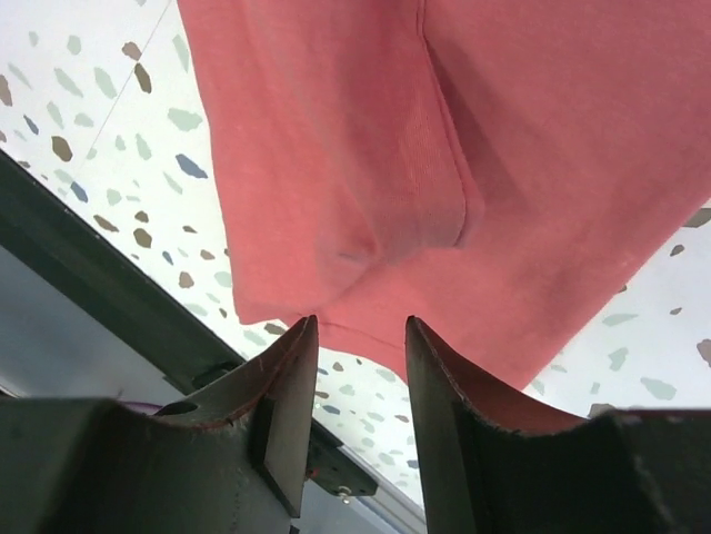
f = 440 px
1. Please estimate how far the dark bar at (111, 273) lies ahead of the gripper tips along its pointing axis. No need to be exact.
13 centimeters
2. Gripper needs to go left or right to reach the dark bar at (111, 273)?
Left
